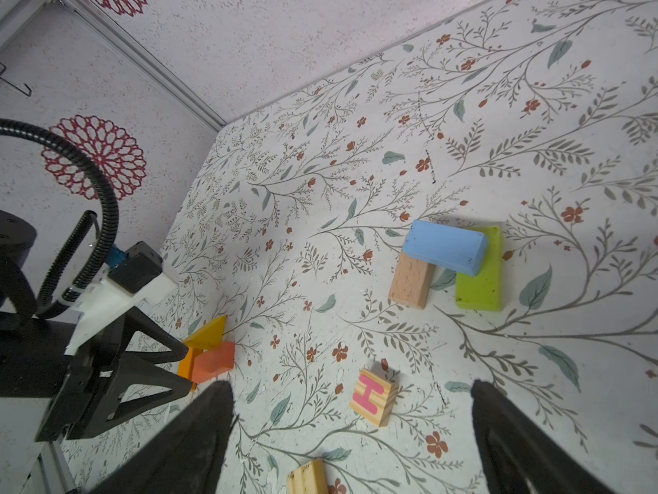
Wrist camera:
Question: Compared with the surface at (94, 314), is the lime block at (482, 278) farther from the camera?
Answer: No.

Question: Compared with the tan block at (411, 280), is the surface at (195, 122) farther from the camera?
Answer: Yes.

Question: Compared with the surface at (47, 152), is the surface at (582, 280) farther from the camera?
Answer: No.

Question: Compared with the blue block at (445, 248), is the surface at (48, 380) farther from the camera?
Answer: Yes.

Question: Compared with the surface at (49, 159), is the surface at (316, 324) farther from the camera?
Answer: No.

